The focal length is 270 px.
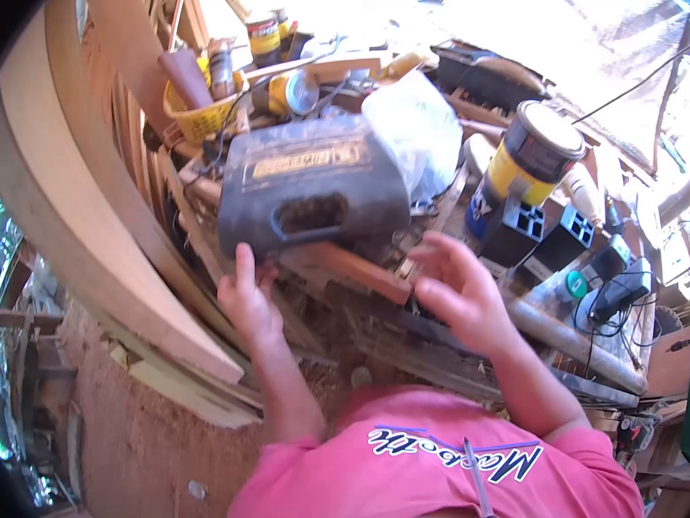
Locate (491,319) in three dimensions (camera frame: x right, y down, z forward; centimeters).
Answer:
(15.0, 6.2, 24.6)

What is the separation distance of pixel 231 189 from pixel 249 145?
100mm

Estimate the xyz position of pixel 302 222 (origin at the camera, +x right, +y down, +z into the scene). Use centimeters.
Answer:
(-6.2, -5.2, 39.2)

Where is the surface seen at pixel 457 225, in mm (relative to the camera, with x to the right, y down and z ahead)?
(204, -62, 462)

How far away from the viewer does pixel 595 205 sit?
36.4cm

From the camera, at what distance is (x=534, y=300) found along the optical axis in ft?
1.273

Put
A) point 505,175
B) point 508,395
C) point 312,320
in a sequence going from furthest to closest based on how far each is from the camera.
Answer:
1. point 312,320
2. point 505,175
3. point 508,395

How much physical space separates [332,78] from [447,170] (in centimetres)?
36.4

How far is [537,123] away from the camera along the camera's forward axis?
233 millimetres

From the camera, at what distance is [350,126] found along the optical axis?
0.415 meters

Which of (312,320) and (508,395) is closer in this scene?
(508,395)

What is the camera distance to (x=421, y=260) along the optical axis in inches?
12.98

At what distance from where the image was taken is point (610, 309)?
0.328m

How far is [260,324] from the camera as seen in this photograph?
33.3cm

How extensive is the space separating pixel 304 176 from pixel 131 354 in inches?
24.97

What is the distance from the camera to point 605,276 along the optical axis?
1.055ft

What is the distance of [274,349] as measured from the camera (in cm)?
34.4

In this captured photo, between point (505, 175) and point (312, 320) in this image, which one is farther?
point (312, 320)

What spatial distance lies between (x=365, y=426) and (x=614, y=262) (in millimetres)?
481

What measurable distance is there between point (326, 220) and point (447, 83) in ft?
1.802

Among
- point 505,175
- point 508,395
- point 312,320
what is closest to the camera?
point 508,395

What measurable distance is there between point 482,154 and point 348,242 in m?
0.311
